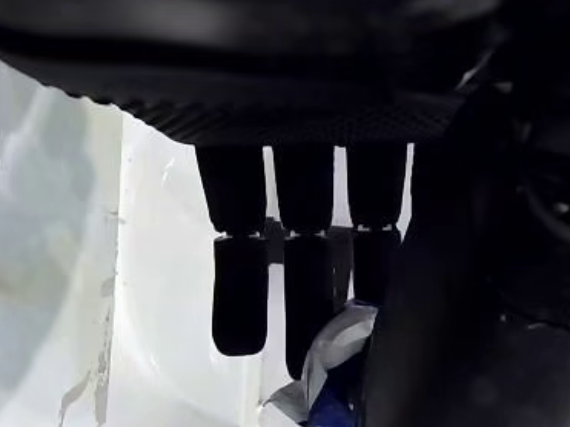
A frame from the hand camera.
Query: please estimate depth for the point at [228, 370]
Result: 20.5 inches
Query: Please report the distance between the lens and the point at [63, 367].
Result: 7.8 inches
Query: How far from the point at [2, 354] is the point at [228, 370]?
Result: 14.7 inches
Query: Let me check the distance from the point at [563, 231] to the point at [169, 197].
Result: 20.4 inches
Query: What's the distance between the point at [235, 119] and the point at [63, 367]?
Result: 6.6 inches
